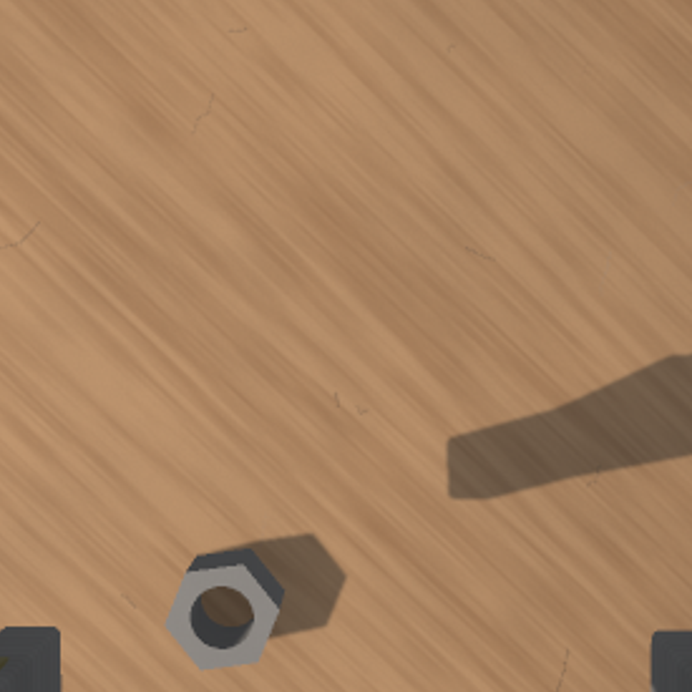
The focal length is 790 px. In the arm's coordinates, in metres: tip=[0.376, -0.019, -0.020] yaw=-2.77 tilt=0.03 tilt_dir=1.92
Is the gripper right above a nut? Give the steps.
Nut: pixel (212, 635)
Where the gripper would land: (359, 550)
Gap right in the picture ≈ -0.038 m
Gap up in the picture ≈ -0.021 m
Picture right, in the arm's axes = (cos(yaw), sin(yaw)) = (cos(-2.77), sin(-2.77)) = (-0.932, -0.363)
Picture up, in the arm's axes = (-sin(yaw), cos(yaw)) = (0.363, -0.932)
Move = gap right × picture right + gap up × picture up = -0.038 × (-0.932, -0.363) + (-0.021) × (0.363, -0.932) = (0.028, 0.033) m
Goal = tip + move = (0.376, -0.019) + (0.028, 0.033) = (0.404, 0.014) m
Length of the move = √(0.028² + 0.033²) = 0.043 m
Lined up (within 0.02 m)? 0.043 ≥ 0.02, so no
